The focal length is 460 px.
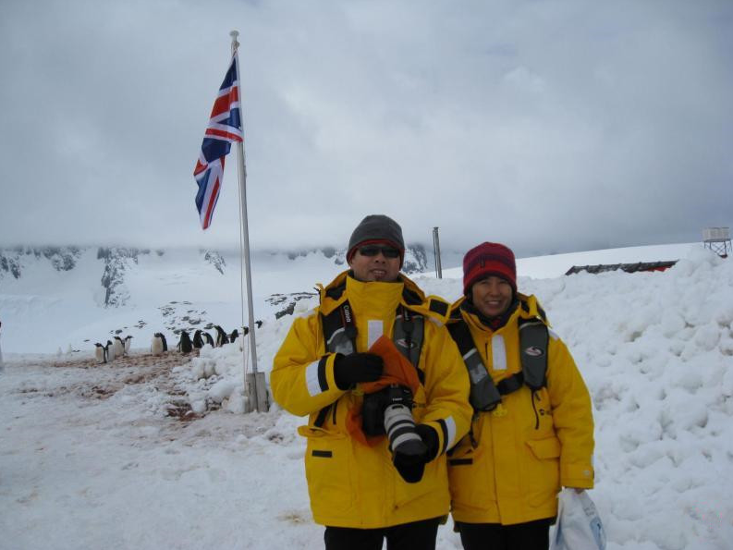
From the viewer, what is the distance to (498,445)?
2281 millimetres

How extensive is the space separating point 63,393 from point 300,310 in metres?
6.16

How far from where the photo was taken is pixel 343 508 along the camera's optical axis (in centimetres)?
200

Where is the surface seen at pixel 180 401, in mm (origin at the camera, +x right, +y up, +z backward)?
(-3829, -2612, -9489)

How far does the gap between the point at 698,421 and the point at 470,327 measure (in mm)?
3093

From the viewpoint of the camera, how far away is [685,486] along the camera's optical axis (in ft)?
11.7

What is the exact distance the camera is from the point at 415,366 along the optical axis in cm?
220

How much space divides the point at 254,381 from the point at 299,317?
6.35m

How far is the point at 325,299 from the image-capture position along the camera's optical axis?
2323 millimetres

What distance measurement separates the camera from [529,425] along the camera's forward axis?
2.29 meters

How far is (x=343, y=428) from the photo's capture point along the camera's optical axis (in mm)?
2065

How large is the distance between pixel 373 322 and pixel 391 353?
285mm

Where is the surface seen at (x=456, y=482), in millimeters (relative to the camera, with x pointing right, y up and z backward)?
(454, -1050, -2332)

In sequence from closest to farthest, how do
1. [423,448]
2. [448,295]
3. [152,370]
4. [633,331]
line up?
[423,448] < [633,331] < [448,295] < [152,370]

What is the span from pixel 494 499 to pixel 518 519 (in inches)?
5.1

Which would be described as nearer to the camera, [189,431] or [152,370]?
[189,431]

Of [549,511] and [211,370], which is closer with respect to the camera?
[549,511]

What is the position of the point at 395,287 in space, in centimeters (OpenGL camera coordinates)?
(14, -6, -228)

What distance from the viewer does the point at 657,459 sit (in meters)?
3.99

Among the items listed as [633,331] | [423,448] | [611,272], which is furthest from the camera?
[611,272]

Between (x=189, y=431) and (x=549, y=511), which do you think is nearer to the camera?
(x=549, y=511)

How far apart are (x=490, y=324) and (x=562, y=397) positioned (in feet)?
1.65

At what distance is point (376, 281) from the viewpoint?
2.32 m
